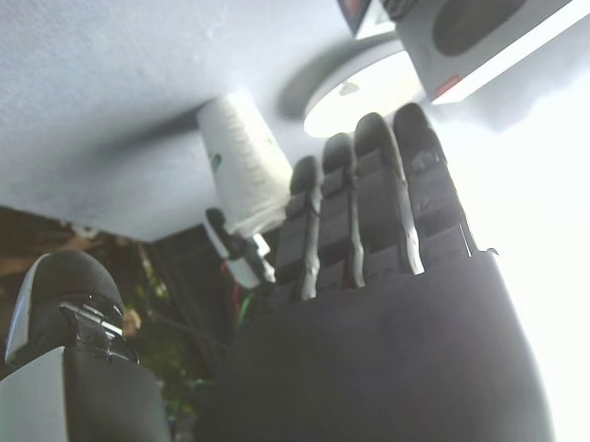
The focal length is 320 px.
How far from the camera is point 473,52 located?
7.74 inches

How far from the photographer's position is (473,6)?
18.9cm

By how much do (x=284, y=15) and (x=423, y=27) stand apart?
0.326ft

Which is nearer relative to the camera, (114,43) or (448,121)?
(114,43)

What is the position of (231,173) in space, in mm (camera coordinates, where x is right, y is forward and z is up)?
(-57, 305, 43)

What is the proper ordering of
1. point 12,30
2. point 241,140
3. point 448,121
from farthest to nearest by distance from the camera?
point 448,121 → point 241,140 → point 12,30

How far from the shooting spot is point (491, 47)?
187 millimetres

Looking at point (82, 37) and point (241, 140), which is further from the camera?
point (241, 140)

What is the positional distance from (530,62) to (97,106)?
0.56 meters

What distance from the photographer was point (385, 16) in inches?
8.70

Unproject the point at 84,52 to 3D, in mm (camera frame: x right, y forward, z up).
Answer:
(-127, 211, 102)

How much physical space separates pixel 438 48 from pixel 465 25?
21mm

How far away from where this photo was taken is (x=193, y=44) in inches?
9.48

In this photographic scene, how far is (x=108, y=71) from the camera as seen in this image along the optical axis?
0.769 feet

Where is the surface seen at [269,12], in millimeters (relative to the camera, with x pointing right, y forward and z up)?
(-17, 239, 146)

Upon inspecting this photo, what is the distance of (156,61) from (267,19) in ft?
0.28

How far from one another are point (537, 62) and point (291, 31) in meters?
0.42

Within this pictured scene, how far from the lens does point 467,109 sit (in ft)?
1.91

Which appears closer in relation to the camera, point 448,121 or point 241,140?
point 241,140

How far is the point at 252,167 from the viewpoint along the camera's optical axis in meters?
0.30

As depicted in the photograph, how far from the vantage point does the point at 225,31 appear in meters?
0.24

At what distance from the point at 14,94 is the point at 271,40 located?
178mm

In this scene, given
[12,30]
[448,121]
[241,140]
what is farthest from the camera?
[448,121]
